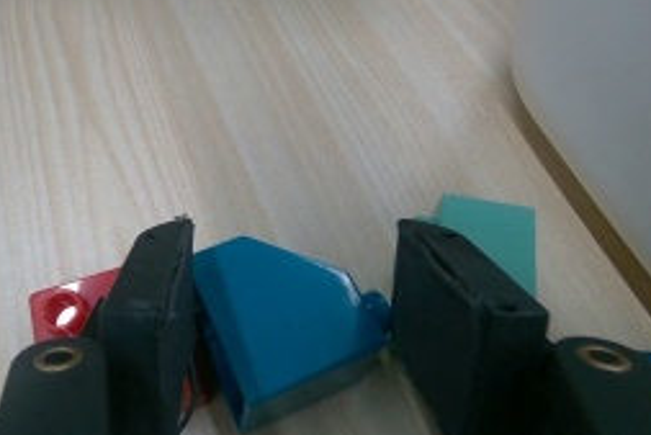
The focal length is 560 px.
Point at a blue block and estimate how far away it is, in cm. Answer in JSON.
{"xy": [294, 325], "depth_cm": 9.5}
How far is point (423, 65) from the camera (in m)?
0.173
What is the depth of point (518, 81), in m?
0.152
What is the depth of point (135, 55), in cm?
18.0
